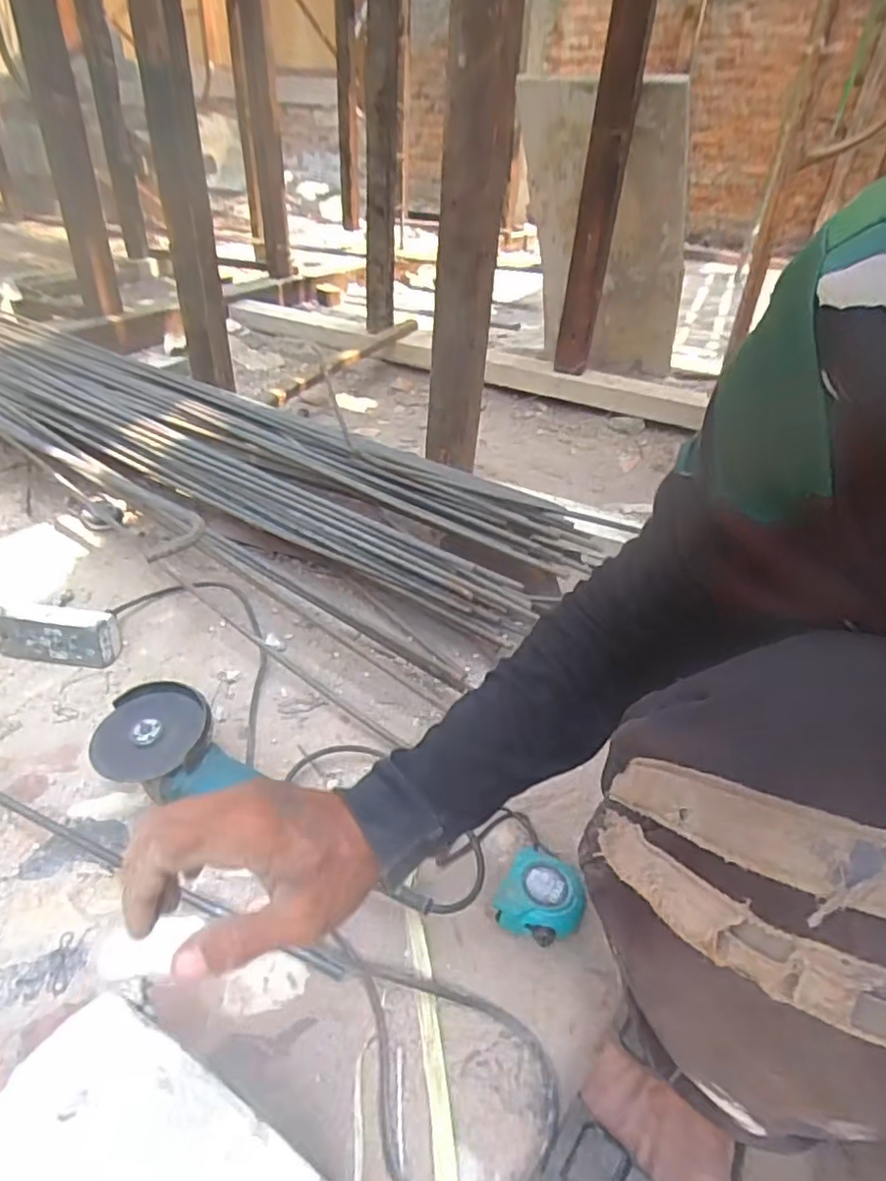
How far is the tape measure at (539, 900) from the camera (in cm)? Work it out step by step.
Opposite edges: (502, 877), (582, 919)
True span ≈ 7.7 cm
Apparent span = √((582 - 502)² + (919 - 877)²) = 90 px
Focal length ≈ 630 px
Distance = focal length × true span / apparent span = 630 × 7.7 / 90 = 53.9 cm
